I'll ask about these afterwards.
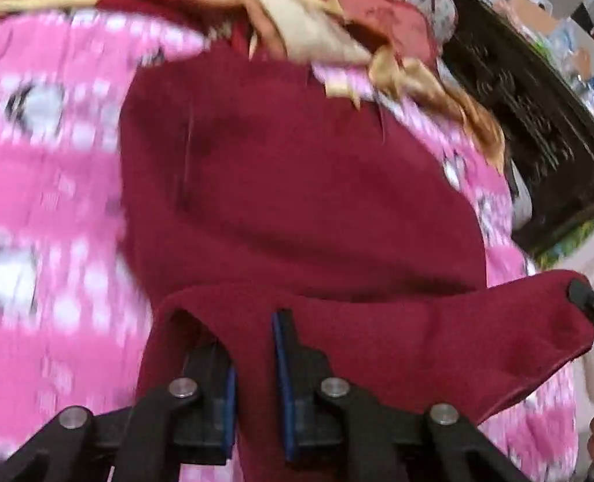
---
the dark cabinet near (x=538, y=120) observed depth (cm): 92.8
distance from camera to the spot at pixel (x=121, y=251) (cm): 22.3
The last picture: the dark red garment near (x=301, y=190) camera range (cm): 27.5
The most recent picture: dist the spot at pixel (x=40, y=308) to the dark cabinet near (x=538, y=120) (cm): 130.2
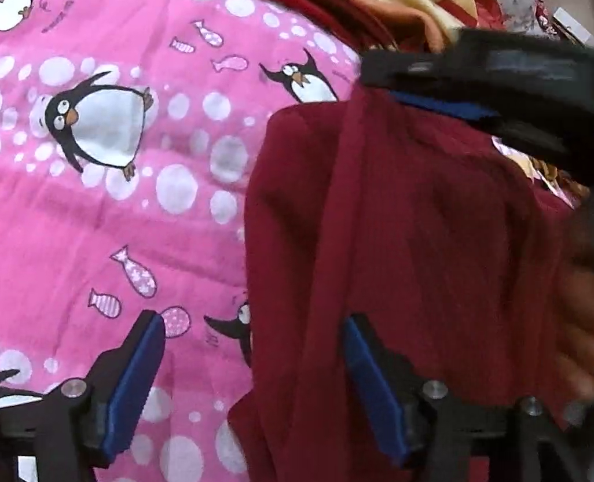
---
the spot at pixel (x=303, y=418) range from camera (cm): 10.8
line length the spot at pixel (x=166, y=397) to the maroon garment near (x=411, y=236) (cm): 12.0
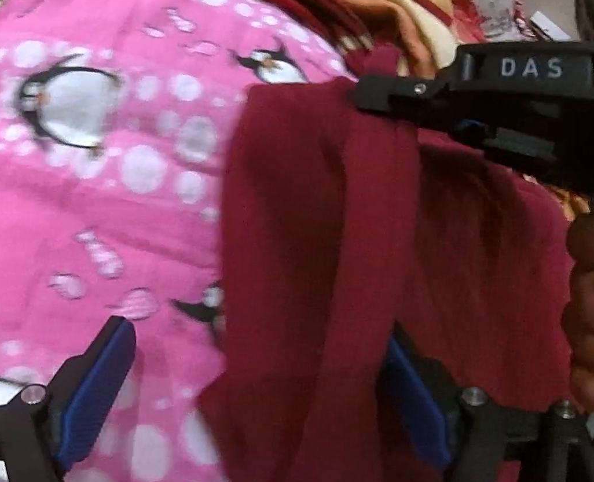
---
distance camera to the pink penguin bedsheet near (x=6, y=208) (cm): 10.5
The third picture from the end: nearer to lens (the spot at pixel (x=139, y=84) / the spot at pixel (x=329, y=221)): spot at pixel (x=139, y=84)
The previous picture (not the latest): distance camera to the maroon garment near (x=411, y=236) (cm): 14.6
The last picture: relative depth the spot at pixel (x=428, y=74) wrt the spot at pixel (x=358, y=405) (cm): 13.3
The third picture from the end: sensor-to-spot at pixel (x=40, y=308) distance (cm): 17.5
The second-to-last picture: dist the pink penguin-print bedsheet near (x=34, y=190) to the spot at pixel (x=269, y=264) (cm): 10.5
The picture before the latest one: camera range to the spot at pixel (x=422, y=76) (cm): 11.9
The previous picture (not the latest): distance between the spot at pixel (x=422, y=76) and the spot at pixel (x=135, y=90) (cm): 12.4
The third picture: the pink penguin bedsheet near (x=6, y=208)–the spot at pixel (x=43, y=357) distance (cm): 6.1
